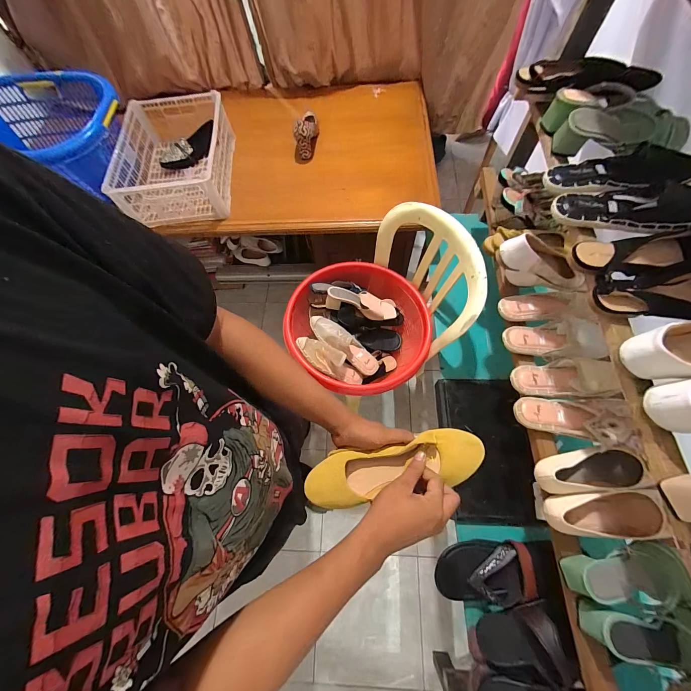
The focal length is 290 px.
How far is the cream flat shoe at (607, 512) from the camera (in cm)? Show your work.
Edges: (544, 519), (666, 511)
Physical size across the line of sight ~ 21.7 cm
Size in pixels = sqrt((666 - 544)**2 + (519 - 511)**2) = 122 px
Distance from the camera = focal length * physical size / size in pixels = 290 * 21.7 / 122 = 51.6 cm
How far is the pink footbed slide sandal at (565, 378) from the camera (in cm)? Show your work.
Edges: (510, 380), (618, 378)
Physical size across the line of sight ~ 22.7 cm
Size in pixels = sqrt((618 - 510)**2 + (380 - 378)**2) = 108 px
Distance from the camera = focal length * physical size / size in pixels = 290 * 22.7 / 108 = 61.0 cm
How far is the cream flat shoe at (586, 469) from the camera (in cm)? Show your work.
Edges: (533, 474), (644, 467)
Physical size across the line of sight ~ 20.9 cm
Size in pixels = sqrt((644 - 533)**2 + (474 - 467)**2) = 111 px
Distance from the camera = focal length * physical size / size in pixels = 290 * 20.9 / 111 = 54.6 cm
